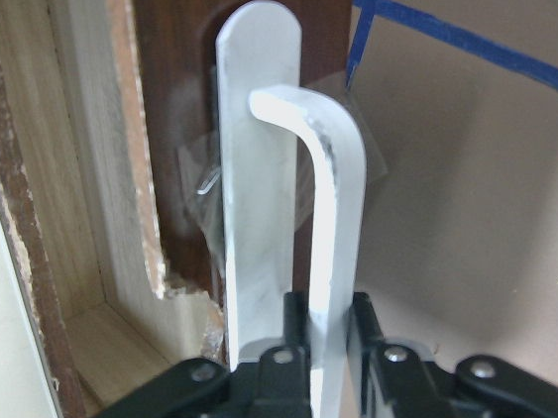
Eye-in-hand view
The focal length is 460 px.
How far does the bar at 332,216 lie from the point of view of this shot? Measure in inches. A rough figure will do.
About 4 inches.
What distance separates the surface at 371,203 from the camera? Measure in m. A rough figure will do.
About 0.32 meters.
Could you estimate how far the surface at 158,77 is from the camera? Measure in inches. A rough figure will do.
About 4 inches.
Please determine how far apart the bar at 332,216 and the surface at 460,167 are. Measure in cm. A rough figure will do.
About 18 centimeters.
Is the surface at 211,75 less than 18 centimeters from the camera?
Yes.
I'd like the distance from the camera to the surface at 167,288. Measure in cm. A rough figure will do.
About 13 centimeters.
